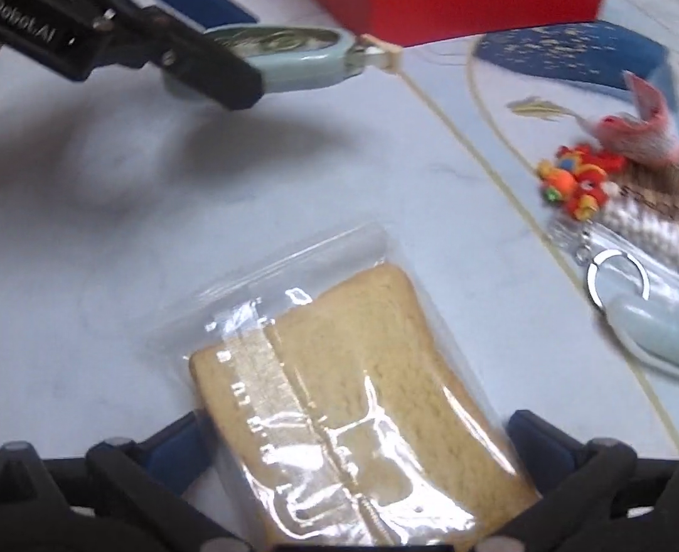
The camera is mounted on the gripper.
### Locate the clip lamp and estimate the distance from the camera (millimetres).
Can't see any clip lamp.

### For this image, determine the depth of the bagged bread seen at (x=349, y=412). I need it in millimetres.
About 122 millimeters.

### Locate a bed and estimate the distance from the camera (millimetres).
Not found.

